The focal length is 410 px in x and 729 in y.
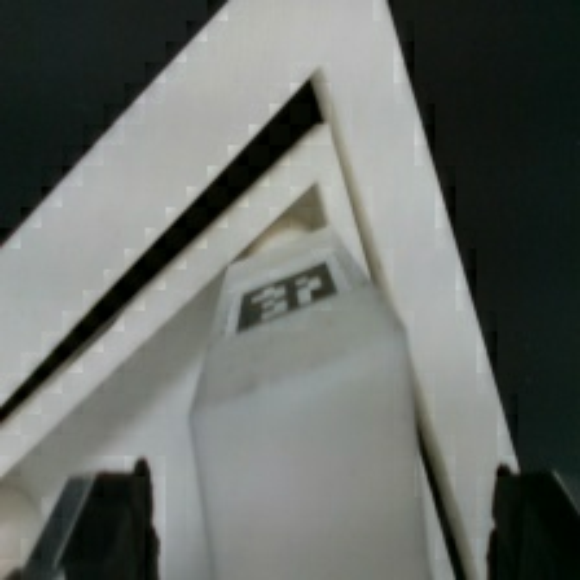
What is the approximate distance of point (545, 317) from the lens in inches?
6.15

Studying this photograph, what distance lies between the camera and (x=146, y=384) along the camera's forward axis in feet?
0.481

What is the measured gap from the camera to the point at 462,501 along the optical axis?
0.130 meters

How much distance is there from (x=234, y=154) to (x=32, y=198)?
0.074 metres

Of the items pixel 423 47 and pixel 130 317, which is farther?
pixel 423 47

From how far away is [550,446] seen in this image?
0.535 ft

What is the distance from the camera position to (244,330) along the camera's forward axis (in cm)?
7.8

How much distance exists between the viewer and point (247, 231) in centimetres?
12.2

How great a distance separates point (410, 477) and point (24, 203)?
0.135 meters

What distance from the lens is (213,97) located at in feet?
0.368

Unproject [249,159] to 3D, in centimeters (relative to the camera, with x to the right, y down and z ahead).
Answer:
(-1.5, -2.4, 14.1)

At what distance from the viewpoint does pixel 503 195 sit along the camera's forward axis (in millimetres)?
149

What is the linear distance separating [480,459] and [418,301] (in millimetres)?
36

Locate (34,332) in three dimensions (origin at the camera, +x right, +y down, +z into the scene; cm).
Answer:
(-7.4, 0.8, 11.7)

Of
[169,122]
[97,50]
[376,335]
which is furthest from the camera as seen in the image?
[97,50]

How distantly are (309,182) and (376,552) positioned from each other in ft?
0.237

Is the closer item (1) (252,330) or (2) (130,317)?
(1) (252,330)

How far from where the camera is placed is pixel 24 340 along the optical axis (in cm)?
11.7

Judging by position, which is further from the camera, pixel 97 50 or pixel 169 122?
pixel 97 50

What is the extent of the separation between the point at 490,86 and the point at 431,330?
0.194ft

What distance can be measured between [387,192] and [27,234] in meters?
0.101

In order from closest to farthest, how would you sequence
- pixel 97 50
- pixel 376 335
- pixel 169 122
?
pixel 376 335
pixel 169 122
pixel 97 50

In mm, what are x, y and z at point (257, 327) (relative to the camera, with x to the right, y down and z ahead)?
(-7, 4, 77)
